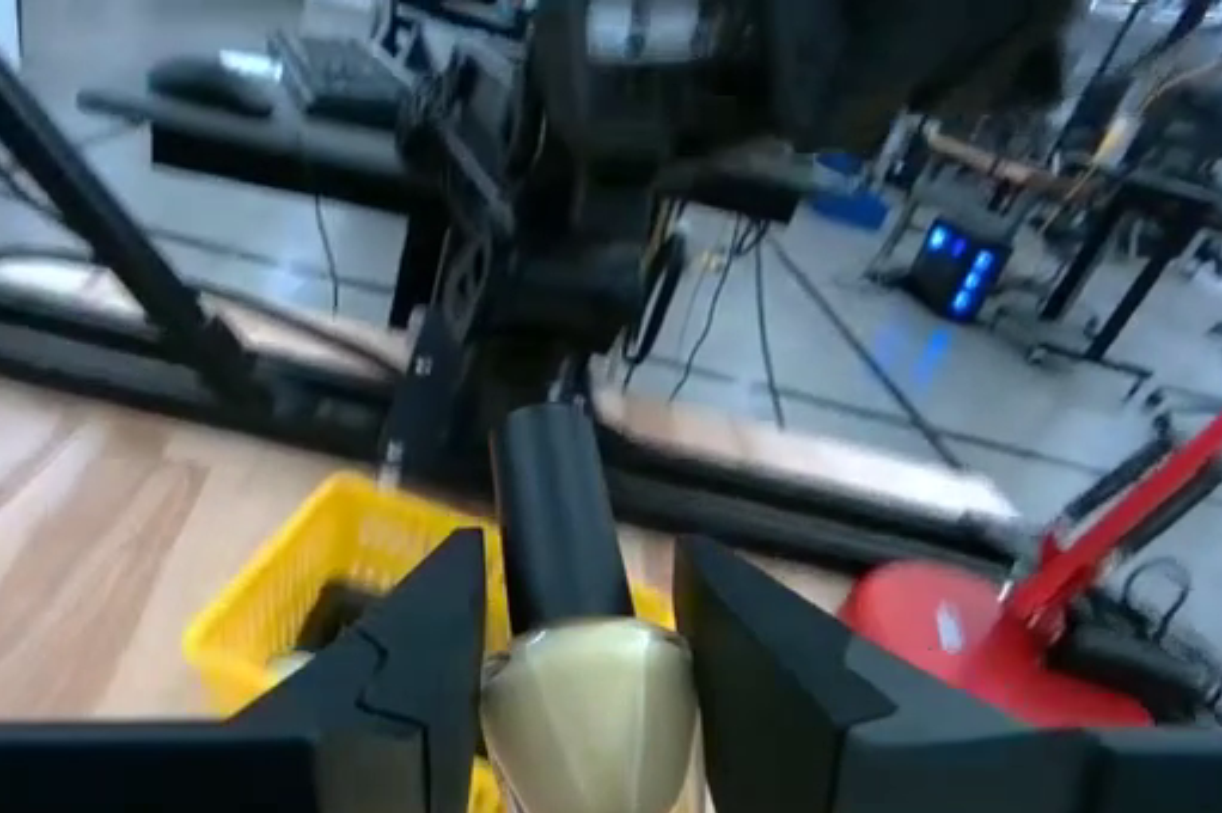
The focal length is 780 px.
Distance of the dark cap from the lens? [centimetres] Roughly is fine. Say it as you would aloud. Ten centimetres
